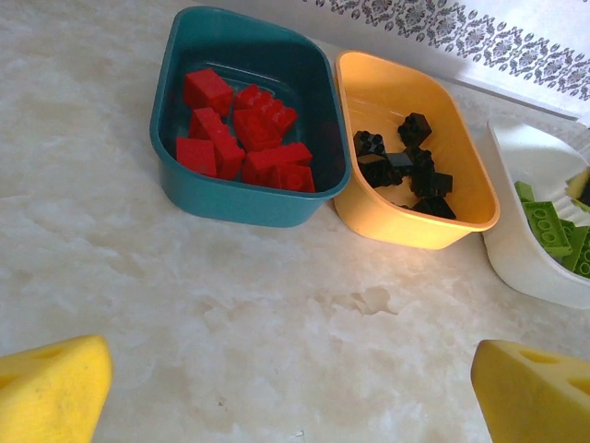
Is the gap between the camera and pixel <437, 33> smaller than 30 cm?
Nope.

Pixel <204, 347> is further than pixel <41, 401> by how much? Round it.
18 cm.

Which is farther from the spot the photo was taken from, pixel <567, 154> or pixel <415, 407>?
Pixel <567, 154>.

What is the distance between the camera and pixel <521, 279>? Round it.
37 cm.

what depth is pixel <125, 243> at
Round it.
28 cm.

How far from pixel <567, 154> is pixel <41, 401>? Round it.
61 cm.

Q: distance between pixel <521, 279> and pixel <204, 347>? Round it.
32 cm.

